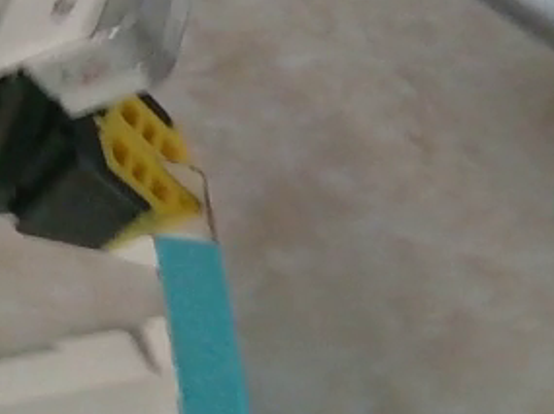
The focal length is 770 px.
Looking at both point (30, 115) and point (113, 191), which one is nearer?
point (30, 115)

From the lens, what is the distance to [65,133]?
0.854 feet

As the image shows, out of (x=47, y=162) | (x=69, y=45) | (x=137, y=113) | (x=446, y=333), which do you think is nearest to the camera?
(x=69, y=45)

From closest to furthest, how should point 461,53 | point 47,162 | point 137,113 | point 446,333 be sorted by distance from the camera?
point 47,162, point 137,113, point 446,333, point 461,53

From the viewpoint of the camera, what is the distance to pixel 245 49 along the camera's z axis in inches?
19.08

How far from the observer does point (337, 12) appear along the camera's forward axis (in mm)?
500

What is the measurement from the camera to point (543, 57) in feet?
1.589

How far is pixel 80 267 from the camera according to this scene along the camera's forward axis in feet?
1.362

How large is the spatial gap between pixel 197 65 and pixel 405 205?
0.158 meters

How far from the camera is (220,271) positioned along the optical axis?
272 mm

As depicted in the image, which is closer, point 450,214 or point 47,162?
point 47,162

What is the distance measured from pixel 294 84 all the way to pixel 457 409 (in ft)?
0.689

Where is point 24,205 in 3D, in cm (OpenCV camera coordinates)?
(-9.4, -0.1, 28.4)

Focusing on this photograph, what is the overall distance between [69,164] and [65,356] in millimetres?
161

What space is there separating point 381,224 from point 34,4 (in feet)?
0.820

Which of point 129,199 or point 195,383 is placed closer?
point 195,383

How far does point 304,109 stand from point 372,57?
6.0cm

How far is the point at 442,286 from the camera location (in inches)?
16.21

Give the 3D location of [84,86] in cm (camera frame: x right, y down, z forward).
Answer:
(-5.9, -3.7, 23.0)

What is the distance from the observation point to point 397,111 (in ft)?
1.521

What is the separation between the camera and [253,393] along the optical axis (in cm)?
38.5

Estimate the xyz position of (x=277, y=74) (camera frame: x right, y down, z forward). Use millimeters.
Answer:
(0, -83, 476)

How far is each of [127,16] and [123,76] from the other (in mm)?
20
